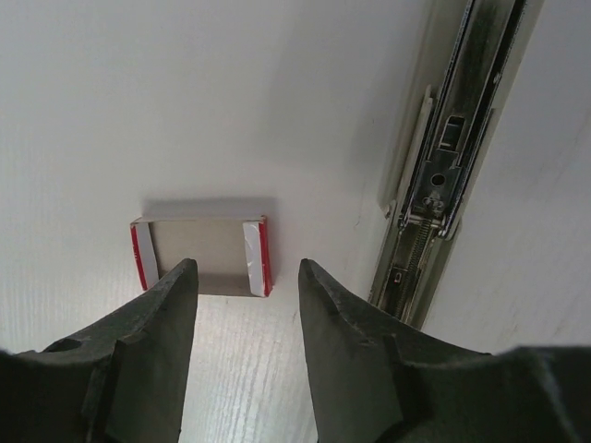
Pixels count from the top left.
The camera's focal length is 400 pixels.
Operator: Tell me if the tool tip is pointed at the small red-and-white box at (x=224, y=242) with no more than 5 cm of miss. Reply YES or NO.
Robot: YES
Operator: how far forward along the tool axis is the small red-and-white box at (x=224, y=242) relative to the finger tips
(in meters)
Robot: 0.034 m
